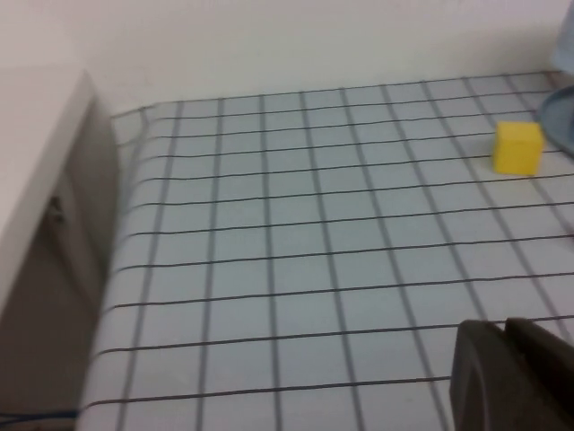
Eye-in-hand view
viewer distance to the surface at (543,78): 74.3 cm
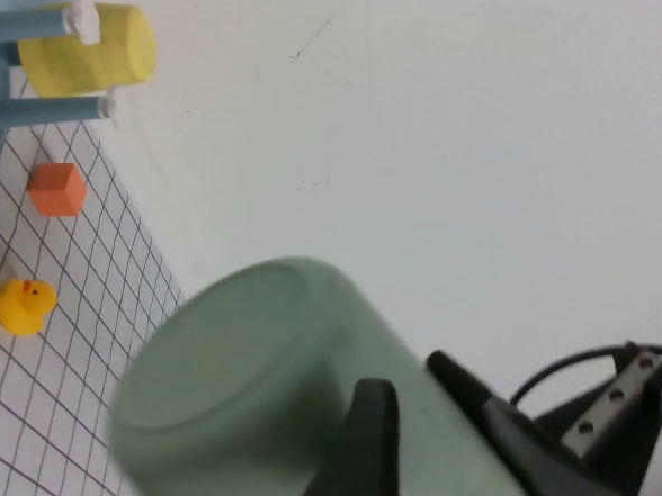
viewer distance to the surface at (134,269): 86.2 cm
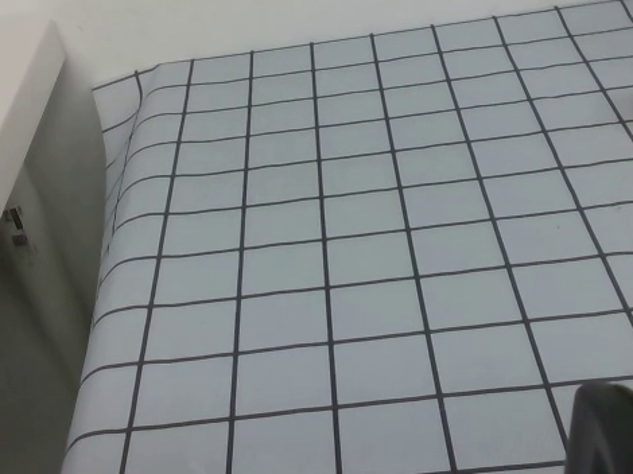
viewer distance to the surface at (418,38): 73.0 cm
